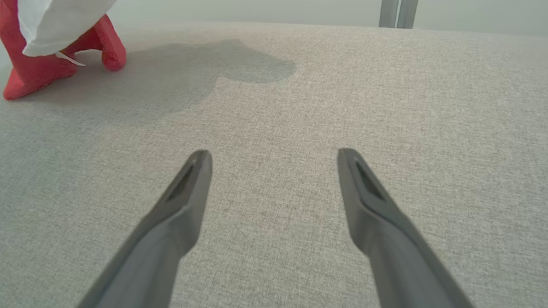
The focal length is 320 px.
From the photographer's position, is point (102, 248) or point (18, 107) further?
point (18, 107)

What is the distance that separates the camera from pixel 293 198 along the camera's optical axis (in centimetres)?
23.7

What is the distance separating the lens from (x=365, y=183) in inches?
3.73

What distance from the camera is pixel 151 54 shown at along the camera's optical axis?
1.389 ft

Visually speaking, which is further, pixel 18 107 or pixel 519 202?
pixel 18 107

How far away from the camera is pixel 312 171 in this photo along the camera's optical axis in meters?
0.251

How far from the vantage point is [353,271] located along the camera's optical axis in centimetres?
20.2

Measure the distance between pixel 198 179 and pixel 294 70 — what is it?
0.932 ft

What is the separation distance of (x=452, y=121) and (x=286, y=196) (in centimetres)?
16.0

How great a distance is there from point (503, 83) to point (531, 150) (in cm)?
9.3

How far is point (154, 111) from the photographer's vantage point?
32.4 centimetres

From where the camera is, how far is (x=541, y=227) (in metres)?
0.207

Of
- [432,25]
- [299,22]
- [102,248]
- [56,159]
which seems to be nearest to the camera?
[102,248]

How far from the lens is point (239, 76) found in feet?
1.169

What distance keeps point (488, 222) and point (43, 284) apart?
31.1 centimetres

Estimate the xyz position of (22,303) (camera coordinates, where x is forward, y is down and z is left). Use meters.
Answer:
(0.220, 0.107, 0.180)

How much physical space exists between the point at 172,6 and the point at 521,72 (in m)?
0.805

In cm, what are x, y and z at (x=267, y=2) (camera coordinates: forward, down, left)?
(75.1, -37.1, 1.6)

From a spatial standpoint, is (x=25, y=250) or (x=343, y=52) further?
(x=343, y=52)

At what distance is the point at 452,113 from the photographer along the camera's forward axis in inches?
11.09

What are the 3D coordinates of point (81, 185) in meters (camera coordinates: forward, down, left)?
(0.270, 0.028, 0.167)

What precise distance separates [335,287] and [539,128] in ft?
0.717

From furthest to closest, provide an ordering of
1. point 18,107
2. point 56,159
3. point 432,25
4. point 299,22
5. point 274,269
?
point 299,22 → point 432,25 → point 18,107 → point 56,159 → point 274,269
